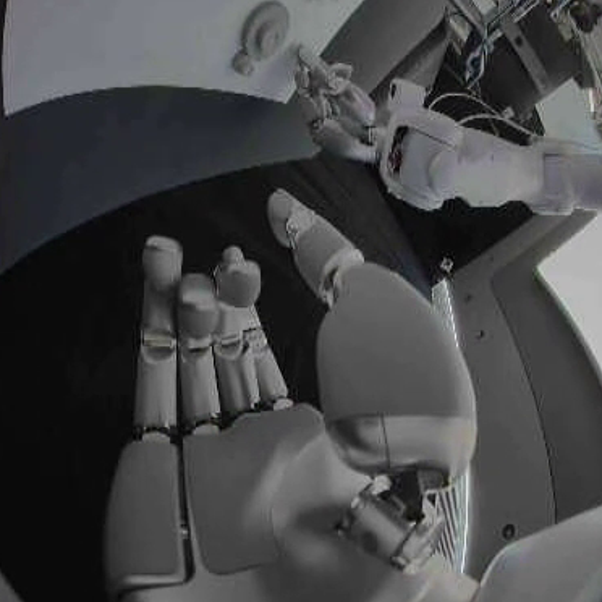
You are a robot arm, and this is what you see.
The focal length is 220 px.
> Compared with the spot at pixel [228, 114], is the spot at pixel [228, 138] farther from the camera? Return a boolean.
True
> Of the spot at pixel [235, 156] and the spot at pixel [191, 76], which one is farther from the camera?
spot at pixel [235, 156]
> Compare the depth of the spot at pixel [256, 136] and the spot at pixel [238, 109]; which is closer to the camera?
spot at pixel [238, 109]
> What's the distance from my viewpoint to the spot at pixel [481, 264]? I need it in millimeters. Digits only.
3621
